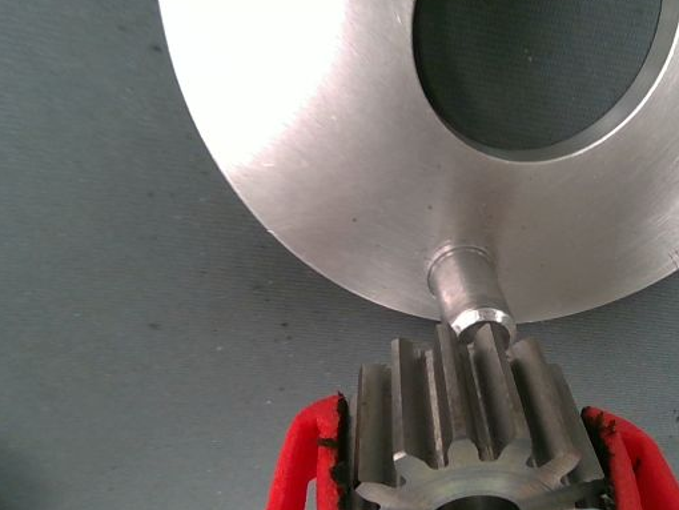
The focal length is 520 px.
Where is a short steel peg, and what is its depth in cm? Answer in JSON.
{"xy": [467, 290], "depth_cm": 10.9}
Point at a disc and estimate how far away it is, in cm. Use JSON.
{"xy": [322, 143], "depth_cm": 10.3}
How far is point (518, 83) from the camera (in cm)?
11.1
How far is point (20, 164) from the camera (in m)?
0.109
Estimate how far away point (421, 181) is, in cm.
11.0
